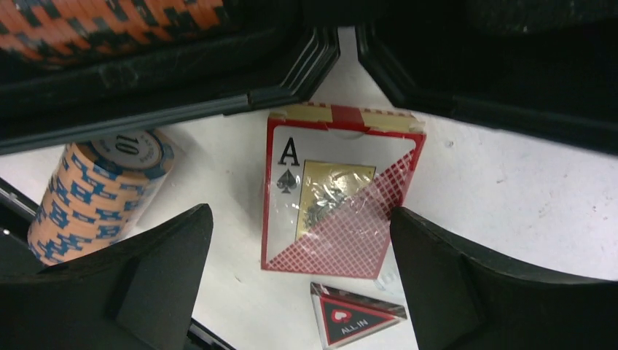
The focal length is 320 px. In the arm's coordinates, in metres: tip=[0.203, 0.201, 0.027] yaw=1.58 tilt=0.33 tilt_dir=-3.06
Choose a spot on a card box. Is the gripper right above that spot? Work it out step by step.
Card box: at (335, 193)
Where the gripper would land: (300, 211)
Gap right in the image ≈ 0.016 m
Gap up in the image ≈ 0.011 m
Image right, in the arm's axes = (cos(yaw), sin(yaw)) = (cos(1.58), sin(1.58)) = (-0.009, 1.000)
Image up, in the arm's axes = (-sin(yaw), cos(yaw)) = (-1.000, -0.009)
Move = gap right × image right + gap up × image up = 0.016 × (-0.009, 1.000) + 0.011 × (-1.000, -0.009) = (-0.011, 0.016) m
Goal = tip + move = (0.203, 0.201) + (-0.011, 0.016) = (0.192, 0.217) m
Length of the move = √((-0.011)² + 0.016²) = 0.019 m
Lined up (within 0.02 m)? 0.019 < 0.02, so yes
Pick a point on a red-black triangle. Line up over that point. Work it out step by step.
Red-black triangle: at (353, 319)
Where the gripper would land: (300, 211)
Gap right in the image ≈ 0.037 m
Gap up in the image ≈ -0.105 m
Image right, in the arm's axes = (cos(yaw), sin(yaw)) = (cos(1.58), sin(1.58)) = (-0.009, 1.000)
Image up, in the arm's axes = (-sin(yaw), cos(yaw)) = (-1.000, -0.009)
Move = gap right × image right + gap up × image up = 0.037 × (-0.009, 1.000) + (-0.105) × (-1.000, -0.009) = (0.105, 0.038) m
Goal = tip + move = (0.203, 0.201) + (0.105, 0.038) = (0.308, 0.239) m
Length of the move = √(0.105² + 0.038²) = 0.112 m
Already lined up (within 0.02 m)? 0.112 ≥ 0.02, so no
